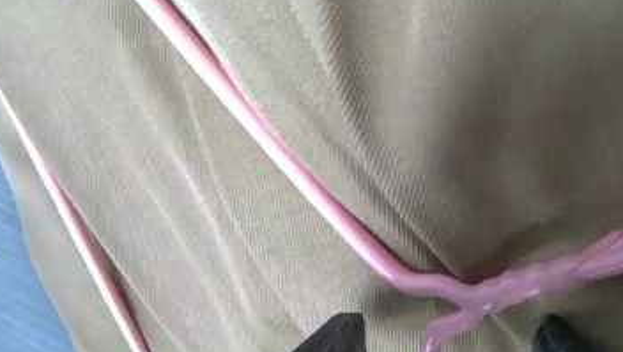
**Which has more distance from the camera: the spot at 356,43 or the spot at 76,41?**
The spot at 76,41.

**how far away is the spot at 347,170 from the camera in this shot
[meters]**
0.136 m.

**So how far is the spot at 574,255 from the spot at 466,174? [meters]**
0.021 m.

